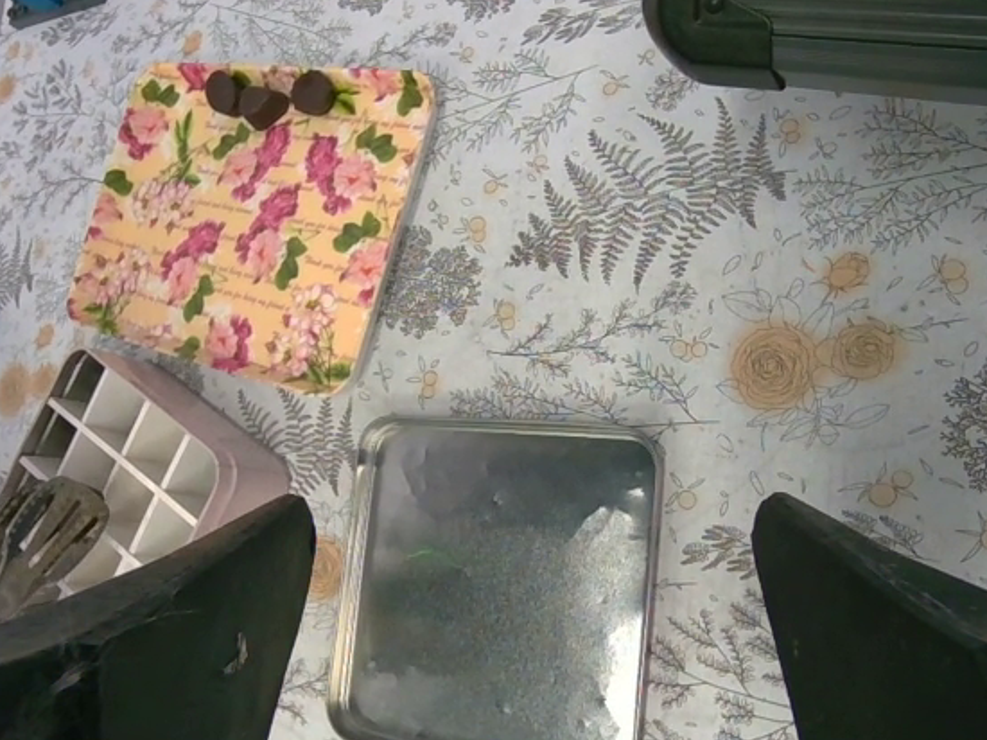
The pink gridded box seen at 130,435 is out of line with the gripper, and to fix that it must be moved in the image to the right.
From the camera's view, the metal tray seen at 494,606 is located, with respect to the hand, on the left.
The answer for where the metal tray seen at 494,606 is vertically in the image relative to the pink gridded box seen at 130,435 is down.
